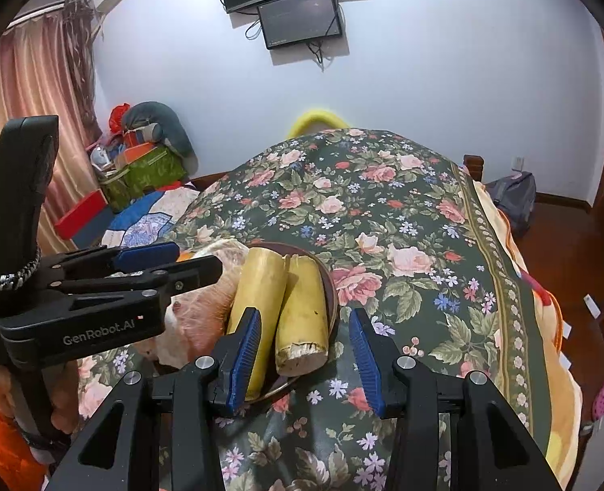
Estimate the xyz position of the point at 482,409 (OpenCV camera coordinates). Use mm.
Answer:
(53, 47, 46)

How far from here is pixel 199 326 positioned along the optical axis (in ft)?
0.542

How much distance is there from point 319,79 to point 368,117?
1.107 feet

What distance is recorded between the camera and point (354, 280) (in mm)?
247

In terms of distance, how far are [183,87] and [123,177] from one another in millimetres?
693

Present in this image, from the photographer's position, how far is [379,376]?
70 millimetres

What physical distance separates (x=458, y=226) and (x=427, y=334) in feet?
0.626

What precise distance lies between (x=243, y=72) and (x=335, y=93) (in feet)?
1.752

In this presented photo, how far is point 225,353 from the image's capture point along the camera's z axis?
0.083 m

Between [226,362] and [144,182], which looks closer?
[226,362]

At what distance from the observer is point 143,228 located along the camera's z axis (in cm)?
84.0

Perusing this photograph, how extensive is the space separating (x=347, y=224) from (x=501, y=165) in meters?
1.469

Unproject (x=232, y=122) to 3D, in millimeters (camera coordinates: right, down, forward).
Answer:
(-429, -759, 1371)

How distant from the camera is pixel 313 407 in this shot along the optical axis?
5.88 inches

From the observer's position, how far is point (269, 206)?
417 mm

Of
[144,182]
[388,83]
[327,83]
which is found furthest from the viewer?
[144,182]

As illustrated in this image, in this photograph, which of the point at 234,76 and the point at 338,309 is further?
the point at 234,76

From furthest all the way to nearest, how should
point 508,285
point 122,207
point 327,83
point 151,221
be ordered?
point 122,207
point 327,83
point 151,221
point 508,285

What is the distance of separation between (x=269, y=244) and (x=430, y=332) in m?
0.196

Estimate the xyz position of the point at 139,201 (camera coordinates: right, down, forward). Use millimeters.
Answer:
(-724, -204, 936)

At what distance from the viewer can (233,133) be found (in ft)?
4.664

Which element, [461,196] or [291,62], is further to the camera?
[291,62]

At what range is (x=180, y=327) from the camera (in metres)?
0.161
